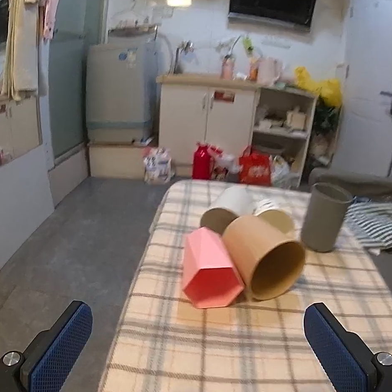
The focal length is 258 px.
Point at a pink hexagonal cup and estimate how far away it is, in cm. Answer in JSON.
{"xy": [209, 273], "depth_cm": 27.6}
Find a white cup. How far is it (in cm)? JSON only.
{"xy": [228, 207], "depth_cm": 37.7}
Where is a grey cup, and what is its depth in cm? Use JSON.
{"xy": [325, 217], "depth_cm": 37.7}
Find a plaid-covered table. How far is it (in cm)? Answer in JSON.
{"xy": [249, 362], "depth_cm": 24.0}
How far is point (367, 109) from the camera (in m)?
1.413
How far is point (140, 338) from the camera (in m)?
0.255
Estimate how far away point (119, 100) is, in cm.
163.6
